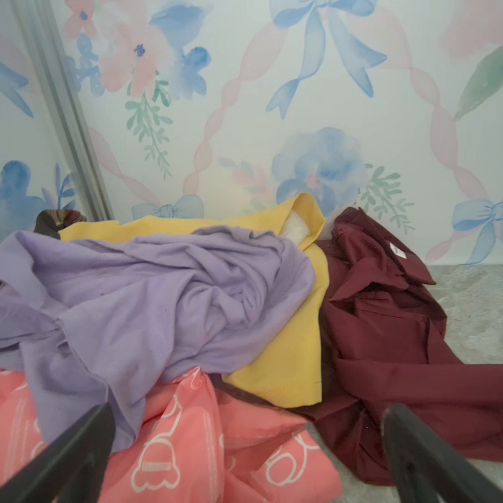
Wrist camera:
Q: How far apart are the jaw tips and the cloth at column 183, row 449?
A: ~13.0 cm
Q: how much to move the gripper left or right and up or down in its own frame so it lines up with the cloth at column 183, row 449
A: 4.3 cm to the left; 10.9 cm down
